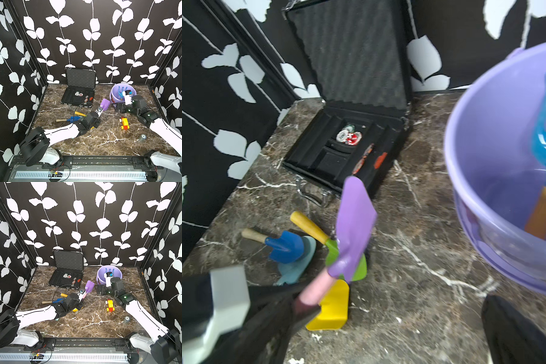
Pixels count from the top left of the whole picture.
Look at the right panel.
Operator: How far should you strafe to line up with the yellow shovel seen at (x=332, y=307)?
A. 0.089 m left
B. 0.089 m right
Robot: A.
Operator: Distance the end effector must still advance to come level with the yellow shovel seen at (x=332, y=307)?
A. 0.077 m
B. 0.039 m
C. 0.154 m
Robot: C.
